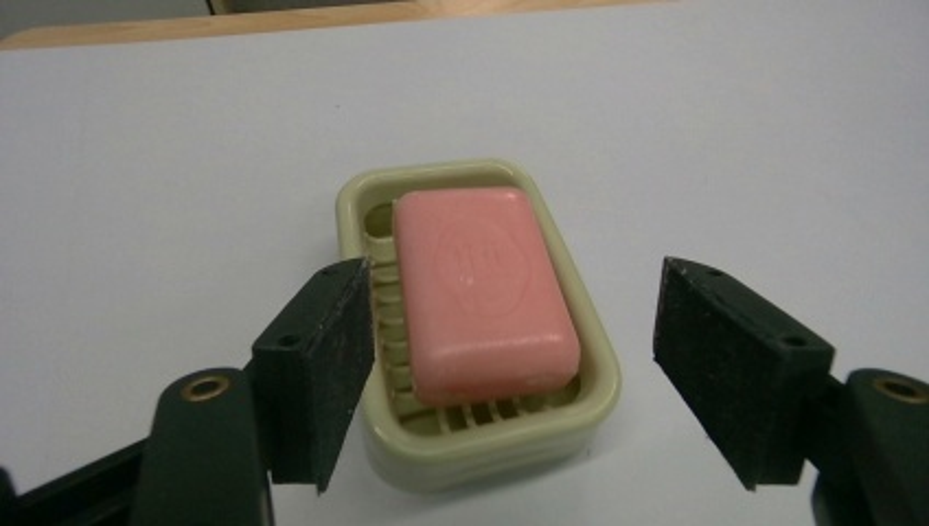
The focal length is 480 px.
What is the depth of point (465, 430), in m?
0.140
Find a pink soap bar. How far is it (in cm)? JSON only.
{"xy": [494, 347], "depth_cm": 14.6}
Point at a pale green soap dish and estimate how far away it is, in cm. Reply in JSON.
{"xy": [437, 448], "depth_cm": 13.6}
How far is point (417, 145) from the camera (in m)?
0.260
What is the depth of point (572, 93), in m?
0.303
